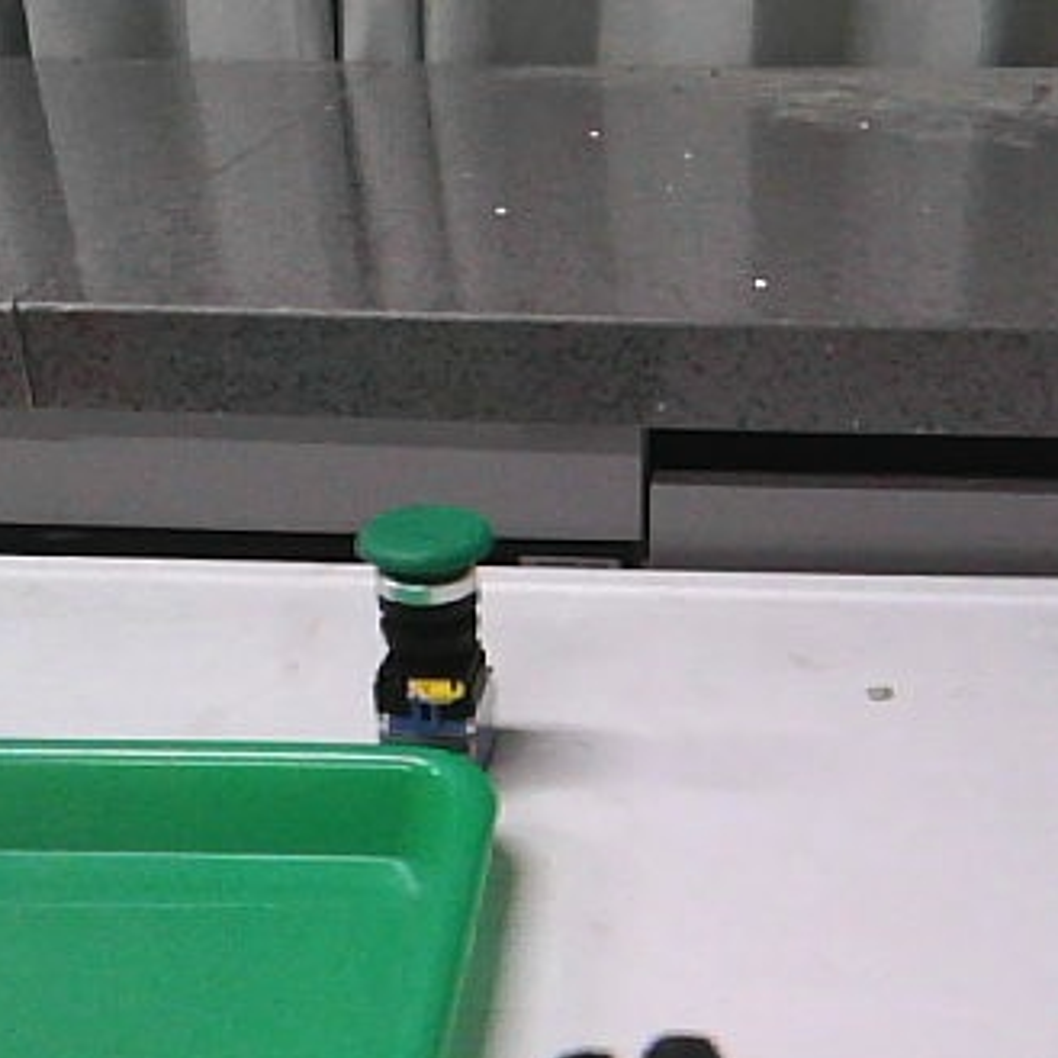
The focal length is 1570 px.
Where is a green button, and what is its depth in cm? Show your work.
Location: (422, 545)
Edge pixels: (358, 543), (493, 543)
Size in pixels = 493 - 358 = 135 px
Physical size: about 3.7 cm
Depth = focal length * physical size / size in pixels = 1570 * 3.7 / 135 = 43.0 cm
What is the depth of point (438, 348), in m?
0.56
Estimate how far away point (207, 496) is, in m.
0.61
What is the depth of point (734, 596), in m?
0.58
